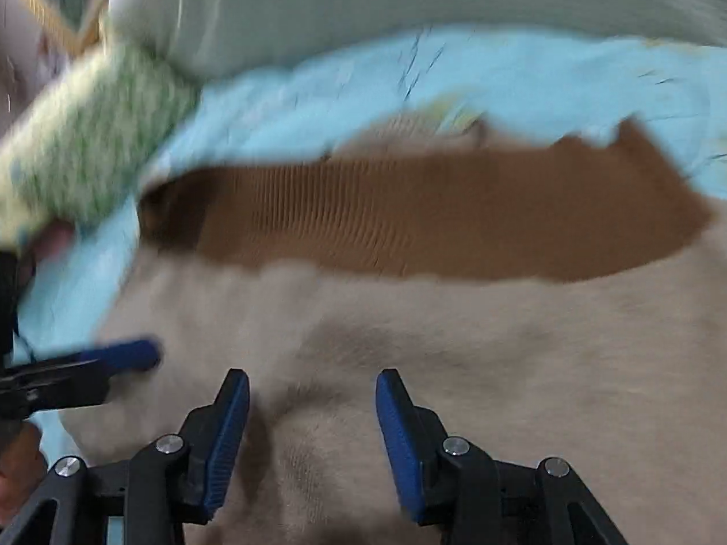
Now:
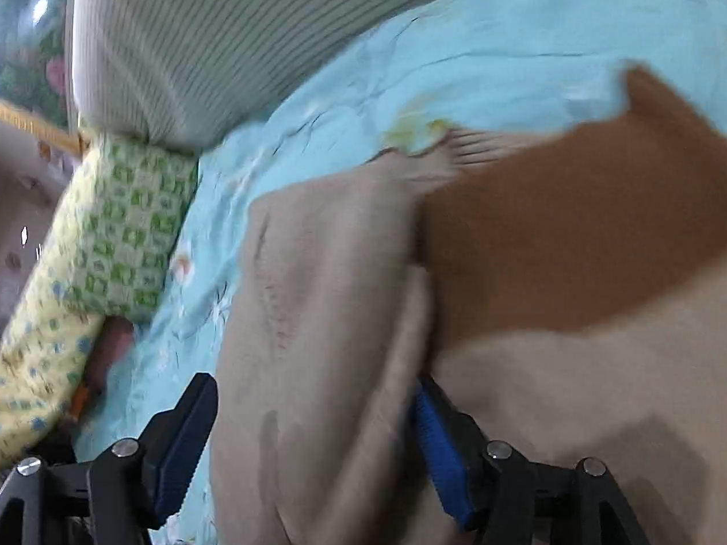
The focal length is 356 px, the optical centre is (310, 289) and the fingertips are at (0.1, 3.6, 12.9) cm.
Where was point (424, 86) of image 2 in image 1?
[460, 86]
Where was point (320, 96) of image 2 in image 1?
[357, 65]
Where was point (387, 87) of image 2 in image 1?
[427, 76]
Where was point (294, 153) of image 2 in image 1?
[318, 106]
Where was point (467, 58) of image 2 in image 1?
[505, 77]
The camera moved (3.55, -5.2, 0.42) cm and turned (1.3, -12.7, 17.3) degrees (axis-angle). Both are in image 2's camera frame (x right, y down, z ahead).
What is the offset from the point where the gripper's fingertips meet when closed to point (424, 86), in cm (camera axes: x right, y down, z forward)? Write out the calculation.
Match in image 1: (460, 86)
Lens distortion: too large to triangulate
Estimated depth ≈ 18.5 cm
Right of the camera ≈ 7.0 cm
Down from the camera ≈ -12.5 cm
Offset = (right, down, depth) − fingertips = (7.0, -12.5, 18.5) − (0.1, 3.6, 12.9) = (6.9, -16.1, 5.6) cm
Is that point where the fingertips would close? no
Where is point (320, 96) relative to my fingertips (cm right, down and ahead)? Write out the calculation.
Match in image 1: (357, 65)
Lens distortion: too large to triangulate
Estimated depth ≈ 29.1 cm
Right of the camera ≈ 0.9 cm
Down from the camera ≈ -17.7 cm
Offset = (right, down, depth) − fingertips = (0.9, -17.7, 29.1) − (0.1, 3.6, 12.9) = (0.8, -21.3, 16.2) cm
Is that point where the fingertips would close? no
